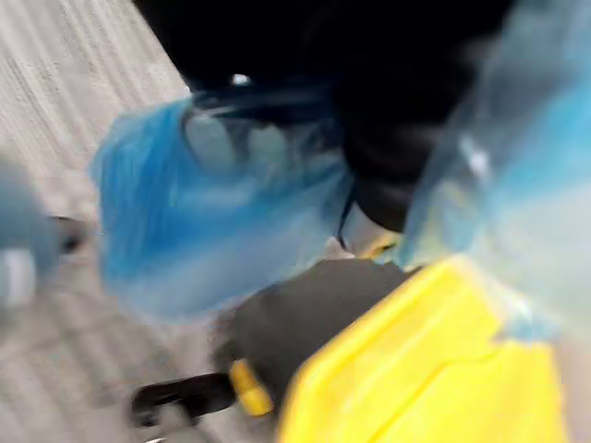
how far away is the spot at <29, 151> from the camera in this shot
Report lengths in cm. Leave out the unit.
44.7

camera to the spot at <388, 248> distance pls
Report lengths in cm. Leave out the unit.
8.2

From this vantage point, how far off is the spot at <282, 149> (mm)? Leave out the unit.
77

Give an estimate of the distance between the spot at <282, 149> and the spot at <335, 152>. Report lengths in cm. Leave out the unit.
1.5

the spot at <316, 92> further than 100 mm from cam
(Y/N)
N

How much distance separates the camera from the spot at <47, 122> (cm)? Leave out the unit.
46.3

